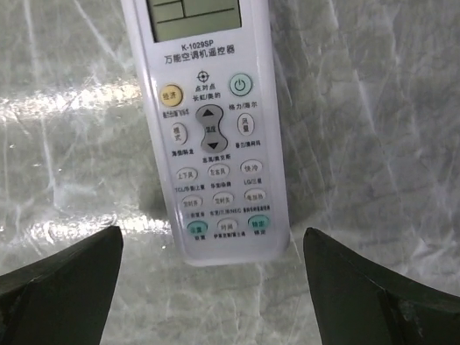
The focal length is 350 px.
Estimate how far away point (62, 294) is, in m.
0.097
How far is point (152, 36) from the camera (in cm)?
11.8
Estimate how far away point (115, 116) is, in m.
0.150
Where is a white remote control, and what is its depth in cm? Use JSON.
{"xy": [200, 37], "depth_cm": 11.7}
